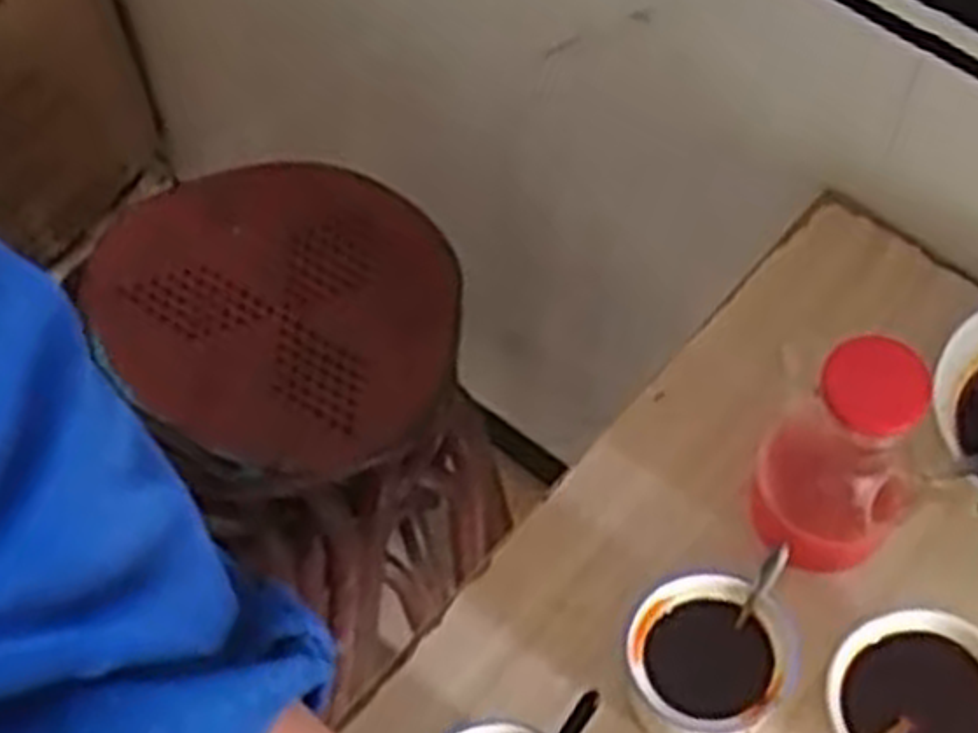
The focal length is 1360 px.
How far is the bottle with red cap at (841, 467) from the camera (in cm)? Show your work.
Edge pixels: (912, 347), (765, 547)
Actual size ≈ 13.2 cm
Apparent size = √((912 − 765)² + (547 − 347)²) = 248 px
Distance from the camera = focal length × actual size ÷ apparent size = 1360 × 13.2 ÷ 248 = 72.4 cm
